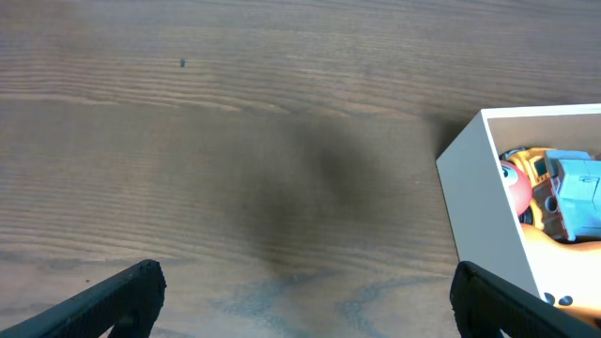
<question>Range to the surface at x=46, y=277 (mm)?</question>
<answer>The camera is 298 mm from the surface at x=46, y=277.</answer>
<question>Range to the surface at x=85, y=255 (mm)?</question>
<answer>The camera is 306 mm from the surface at x=85, y=255.</answer>
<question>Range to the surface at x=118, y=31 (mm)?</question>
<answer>The camera is 435 mm from the surface at x=118, y=31.</answer>
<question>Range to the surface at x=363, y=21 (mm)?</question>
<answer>The camera is 438 mm from the surface at x=363, y=21.</answer>
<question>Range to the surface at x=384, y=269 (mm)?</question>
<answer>The camera is 300 mm from the surface at x=384, y=269.</answer>
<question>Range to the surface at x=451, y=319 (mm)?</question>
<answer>The camera is 281 mm from the surface at x=451, y=319.</answer>
